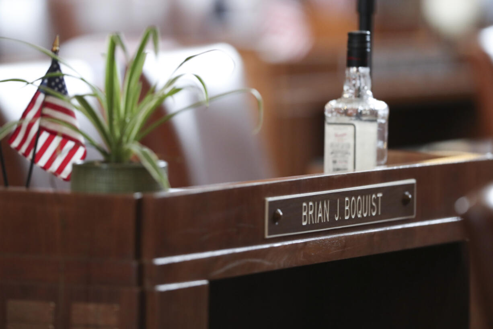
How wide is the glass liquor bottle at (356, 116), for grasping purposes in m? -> Approx. 0.09 m.
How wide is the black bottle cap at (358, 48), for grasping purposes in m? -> Approx. 0.03 m.
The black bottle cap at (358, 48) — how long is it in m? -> Approx. 0.05 m.
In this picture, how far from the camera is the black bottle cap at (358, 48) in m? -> Approx. 1.85 m.
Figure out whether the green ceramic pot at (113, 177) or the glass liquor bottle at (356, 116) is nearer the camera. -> The green ceramic pot.
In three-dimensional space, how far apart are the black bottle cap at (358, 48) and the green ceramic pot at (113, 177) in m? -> Approx. 0.50 m.
